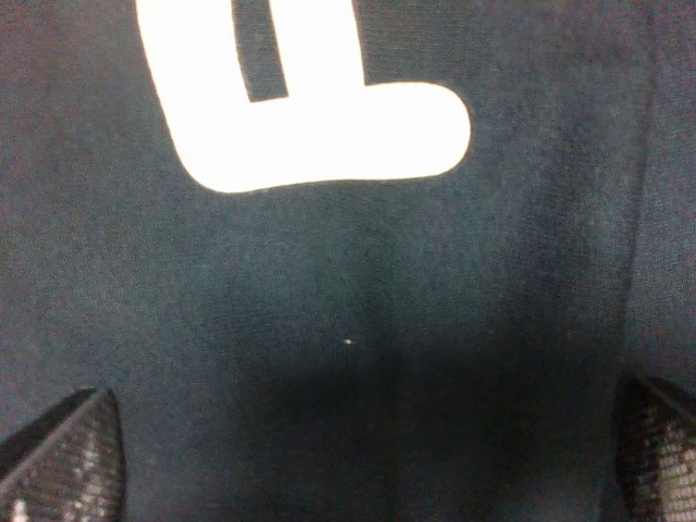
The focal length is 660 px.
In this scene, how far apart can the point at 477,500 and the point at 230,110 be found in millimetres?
83

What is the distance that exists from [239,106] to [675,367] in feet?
0.293

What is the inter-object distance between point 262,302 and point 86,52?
0.156 feet

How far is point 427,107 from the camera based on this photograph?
103 millimetres

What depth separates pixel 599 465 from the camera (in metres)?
0.121

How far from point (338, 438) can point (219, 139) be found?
0.193ft

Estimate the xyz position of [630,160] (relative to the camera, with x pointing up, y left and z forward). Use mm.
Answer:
(16, -45, 107)

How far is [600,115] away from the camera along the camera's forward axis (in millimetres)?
104

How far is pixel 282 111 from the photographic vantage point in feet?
0.337

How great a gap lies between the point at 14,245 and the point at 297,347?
5.0cm

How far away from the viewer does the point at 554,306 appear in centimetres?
11.3

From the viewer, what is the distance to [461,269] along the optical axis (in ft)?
0.360

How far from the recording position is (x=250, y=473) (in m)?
0.127

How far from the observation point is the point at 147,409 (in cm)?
12.1

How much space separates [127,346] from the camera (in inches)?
4.58

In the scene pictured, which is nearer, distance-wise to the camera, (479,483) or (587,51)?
(587,51)

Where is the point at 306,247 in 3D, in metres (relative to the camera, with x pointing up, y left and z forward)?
(0.002, 0.007, 0.112)

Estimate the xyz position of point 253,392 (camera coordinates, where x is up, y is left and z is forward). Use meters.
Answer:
(-0.024, 0.017, 0.120)

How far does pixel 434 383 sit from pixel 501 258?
0.026 metres
